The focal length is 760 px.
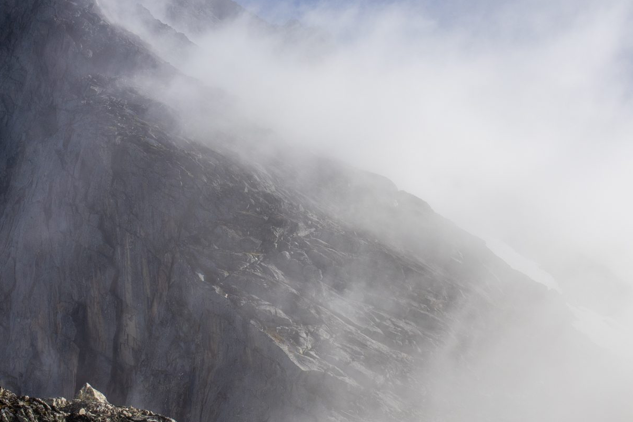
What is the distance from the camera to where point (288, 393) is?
75575mm

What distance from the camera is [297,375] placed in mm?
76287

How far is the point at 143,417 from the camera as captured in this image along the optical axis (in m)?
37.7

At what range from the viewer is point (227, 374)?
79.5 metres

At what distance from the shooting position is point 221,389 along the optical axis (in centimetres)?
7890

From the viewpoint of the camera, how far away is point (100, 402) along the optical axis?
38866 mm

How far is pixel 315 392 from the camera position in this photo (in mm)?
75485

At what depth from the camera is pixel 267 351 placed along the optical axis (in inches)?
3090

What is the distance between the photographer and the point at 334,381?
77.2 metres
